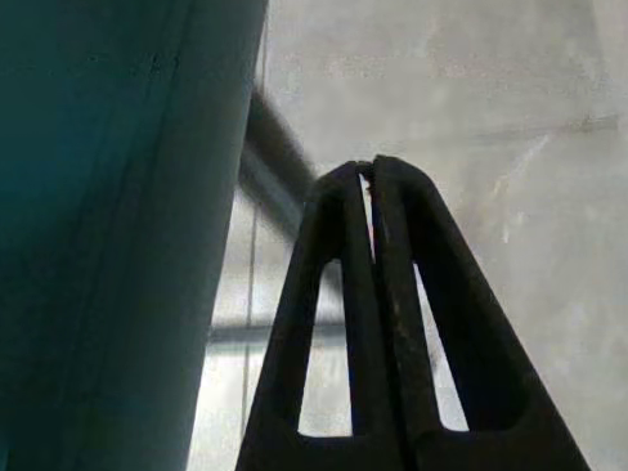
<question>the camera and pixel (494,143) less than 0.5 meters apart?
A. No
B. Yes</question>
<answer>A</answer>
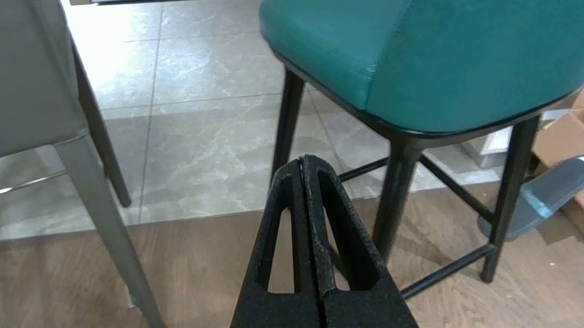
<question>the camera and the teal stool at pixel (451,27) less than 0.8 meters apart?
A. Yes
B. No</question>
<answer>A</answer>
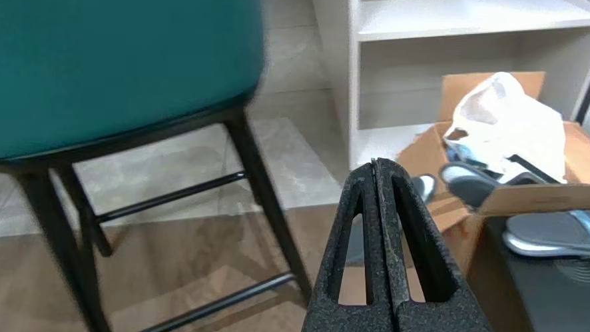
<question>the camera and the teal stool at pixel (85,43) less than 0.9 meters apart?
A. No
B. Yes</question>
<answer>B</answer>
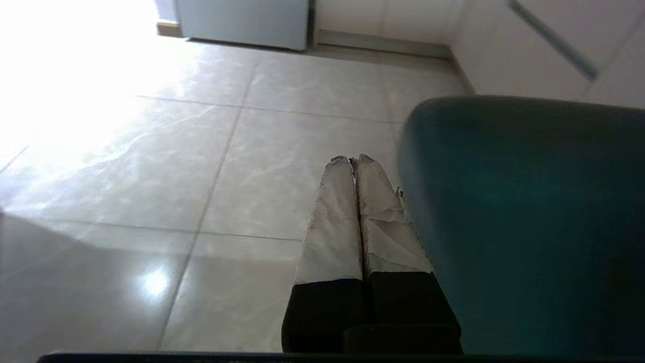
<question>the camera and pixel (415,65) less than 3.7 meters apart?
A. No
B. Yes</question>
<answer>B</answer>
